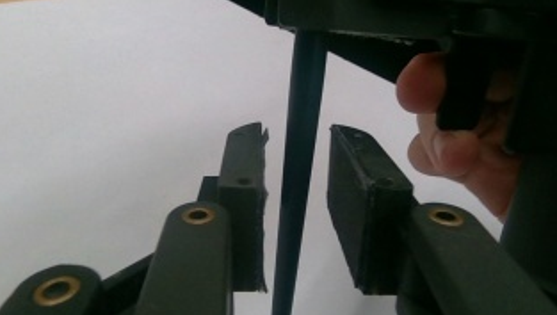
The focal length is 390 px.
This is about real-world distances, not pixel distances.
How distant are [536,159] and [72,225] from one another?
20.2 cm

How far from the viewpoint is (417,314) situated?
0.233 ft

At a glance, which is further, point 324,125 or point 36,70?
point 324,125

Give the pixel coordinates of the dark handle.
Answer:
[296, 180]

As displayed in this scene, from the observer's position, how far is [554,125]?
13.0 cm

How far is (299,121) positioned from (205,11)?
40.1 centimetres

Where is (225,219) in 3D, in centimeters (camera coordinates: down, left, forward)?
(1.2, 1.0, 7.1)

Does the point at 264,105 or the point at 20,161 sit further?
the point at 264,105

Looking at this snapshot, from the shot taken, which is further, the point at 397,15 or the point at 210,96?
the point at 210,96

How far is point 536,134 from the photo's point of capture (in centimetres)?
13.1

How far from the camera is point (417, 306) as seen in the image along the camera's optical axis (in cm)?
7.2

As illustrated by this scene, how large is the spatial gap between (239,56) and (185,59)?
0.197ft

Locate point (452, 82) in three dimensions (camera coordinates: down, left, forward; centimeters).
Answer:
(-2.7, -6.2, 14.0)

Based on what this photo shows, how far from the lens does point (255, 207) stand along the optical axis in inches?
3.06

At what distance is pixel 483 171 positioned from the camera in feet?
0.522

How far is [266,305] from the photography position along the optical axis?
18.8cm

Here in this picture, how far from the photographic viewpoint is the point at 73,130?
9.32 inches

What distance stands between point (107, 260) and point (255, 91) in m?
0.205
